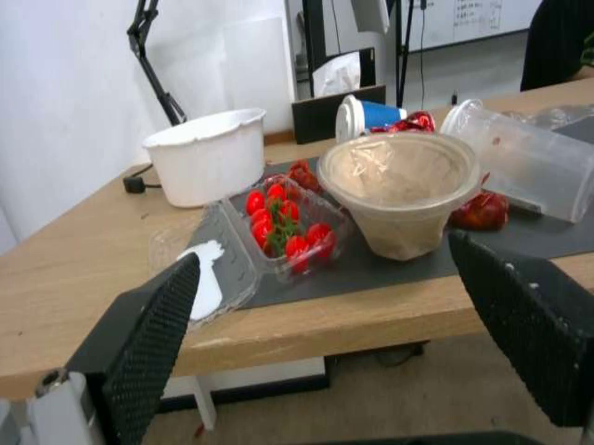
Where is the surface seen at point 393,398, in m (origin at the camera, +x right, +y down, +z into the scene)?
(0.337, 0.455, 1.078)

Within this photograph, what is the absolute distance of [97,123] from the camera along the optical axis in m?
0.853

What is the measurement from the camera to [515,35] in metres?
2.727

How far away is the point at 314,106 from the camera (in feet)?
2.404

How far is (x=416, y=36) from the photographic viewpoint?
8.140 feet

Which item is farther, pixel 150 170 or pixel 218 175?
pixel 150 170

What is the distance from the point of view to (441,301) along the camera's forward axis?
248 millimetres

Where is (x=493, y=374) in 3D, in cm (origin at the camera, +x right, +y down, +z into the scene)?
(70.4, 39.6, 109.5)

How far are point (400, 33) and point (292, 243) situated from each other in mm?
2558

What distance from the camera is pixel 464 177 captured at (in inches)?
10.18

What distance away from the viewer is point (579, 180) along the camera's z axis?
0.276 meters

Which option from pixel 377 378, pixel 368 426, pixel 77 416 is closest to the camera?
pixel 77 416

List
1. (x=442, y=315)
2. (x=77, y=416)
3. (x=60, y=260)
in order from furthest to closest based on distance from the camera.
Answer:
(x=60, y=260)
(x=442, y=315)
(x=77, y=416)

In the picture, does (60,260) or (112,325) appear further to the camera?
(60,260)

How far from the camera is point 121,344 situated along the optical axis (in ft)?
0.239

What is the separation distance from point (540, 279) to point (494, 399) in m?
1.189

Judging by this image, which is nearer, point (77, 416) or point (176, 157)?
point (77, 416)

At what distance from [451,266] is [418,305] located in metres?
0.056

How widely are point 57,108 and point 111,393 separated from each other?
1.038 meters

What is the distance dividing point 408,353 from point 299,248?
3.526ft

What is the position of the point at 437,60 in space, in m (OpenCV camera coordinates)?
(1.288, -1.170, 2.796)

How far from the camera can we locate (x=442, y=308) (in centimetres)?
24.3

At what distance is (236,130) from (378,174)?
0.236 m
